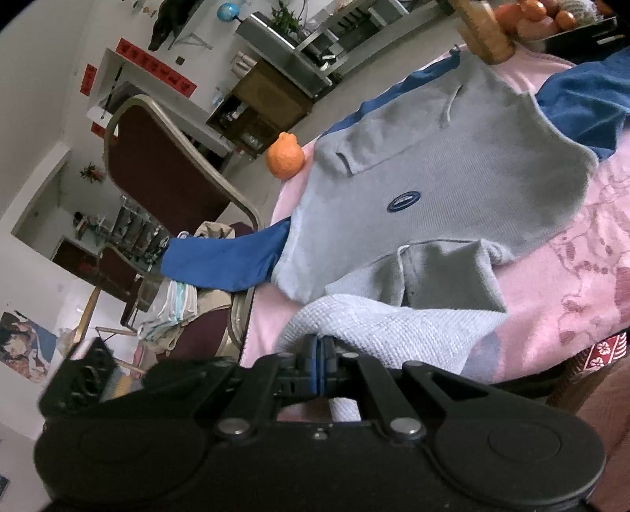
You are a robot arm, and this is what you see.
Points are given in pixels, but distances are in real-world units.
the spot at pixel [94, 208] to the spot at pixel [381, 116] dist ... 523.1 centimetres
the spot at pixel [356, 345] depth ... 12.0 centimetres
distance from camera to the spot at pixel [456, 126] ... 36.0 centimetres
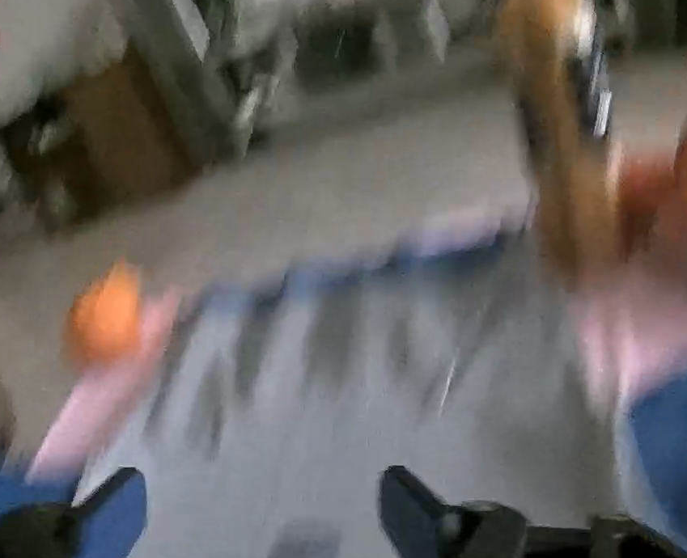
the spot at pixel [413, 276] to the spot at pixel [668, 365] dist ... 27.6 centimetres
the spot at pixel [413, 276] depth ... 61.7 centimetres
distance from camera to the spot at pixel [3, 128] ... 237.6 centimetres
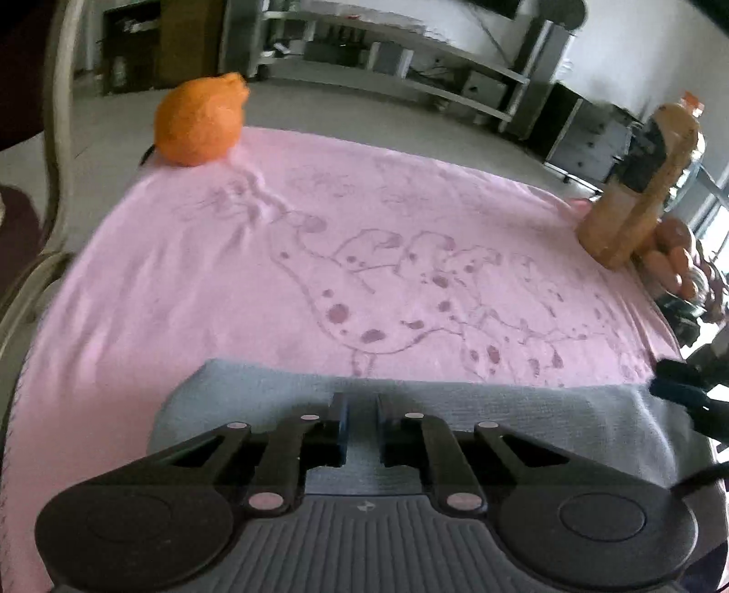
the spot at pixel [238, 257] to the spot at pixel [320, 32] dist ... 214.0 centimetres
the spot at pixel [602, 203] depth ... 38.0 centimetres
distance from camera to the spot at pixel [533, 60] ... 152.5 centimetres
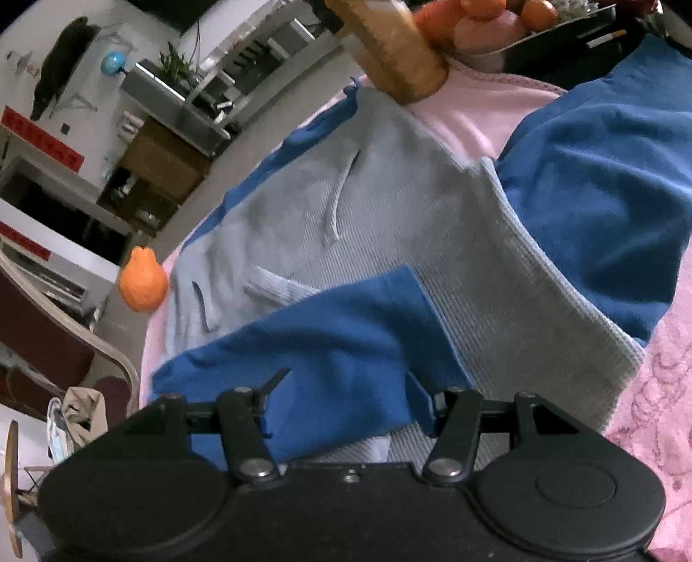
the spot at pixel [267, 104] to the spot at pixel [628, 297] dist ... 239.9 centimetres
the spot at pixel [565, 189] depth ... 16.1 centimetres
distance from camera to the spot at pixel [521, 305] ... 15.5 centimetres
